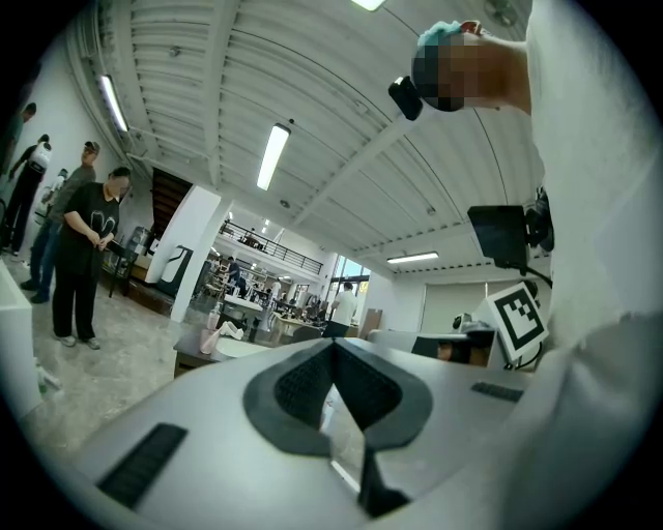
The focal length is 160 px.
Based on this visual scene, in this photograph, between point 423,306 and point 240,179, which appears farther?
point 423,306

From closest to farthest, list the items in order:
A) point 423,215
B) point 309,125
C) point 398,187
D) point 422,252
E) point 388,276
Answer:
point 309,125
point 398,187
point 423,215
point 422,252
point 388,276

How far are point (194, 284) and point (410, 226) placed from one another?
13.081 ft

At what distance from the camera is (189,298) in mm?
2173

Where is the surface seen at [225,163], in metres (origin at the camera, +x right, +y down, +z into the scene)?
(-1.813, -1.761, 2.079)

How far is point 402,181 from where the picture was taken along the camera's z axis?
1.763 m

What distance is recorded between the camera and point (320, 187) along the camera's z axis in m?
2.312

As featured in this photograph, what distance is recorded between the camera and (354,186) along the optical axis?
2.087 meters

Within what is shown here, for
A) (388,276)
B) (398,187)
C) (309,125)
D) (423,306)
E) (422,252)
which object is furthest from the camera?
(388,276)

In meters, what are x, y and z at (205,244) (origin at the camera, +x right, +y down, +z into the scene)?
(-2.314, -0.393, 2.409)

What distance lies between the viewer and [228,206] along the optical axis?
267.1 cm

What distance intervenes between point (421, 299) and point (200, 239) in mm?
5462

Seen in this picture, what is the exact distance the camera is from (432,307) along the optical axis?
12.984 ft

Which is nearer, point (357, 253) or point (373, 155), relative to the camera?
point (373, 155)

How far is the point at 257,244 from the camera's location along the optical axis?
4502mm

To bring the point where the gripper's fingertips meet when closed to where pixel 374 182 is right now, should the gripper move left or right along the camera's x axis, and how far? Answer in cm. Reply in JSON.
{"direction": "right", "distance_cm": 56.2}

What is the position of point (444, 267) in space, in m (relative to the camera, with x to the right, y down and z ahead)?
(3.074, 0.038, 3.734)

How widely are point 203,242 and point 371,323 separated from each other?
16.443 ft

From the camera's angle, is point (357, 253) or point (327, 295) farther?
point (327, 295)

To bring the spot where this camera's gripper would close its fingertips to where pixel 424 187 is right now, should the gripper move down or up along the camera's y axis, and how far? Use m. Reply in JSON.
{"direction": "up", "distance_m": 1.069}

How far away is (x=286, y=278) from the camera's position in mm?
4625

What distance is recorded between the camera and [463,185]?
4.839ft

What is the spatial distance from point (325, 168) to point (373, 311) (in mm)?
4465

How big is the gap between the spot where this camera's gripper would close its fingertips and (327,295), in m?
4.718

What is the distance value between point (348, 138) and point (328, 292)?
13.169 ft

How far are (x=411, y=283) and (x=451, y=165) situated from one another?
3718mm

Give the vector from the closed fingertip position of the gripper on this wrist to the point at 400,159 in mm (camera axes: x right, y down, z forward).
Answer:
(764, -1258, 1380)
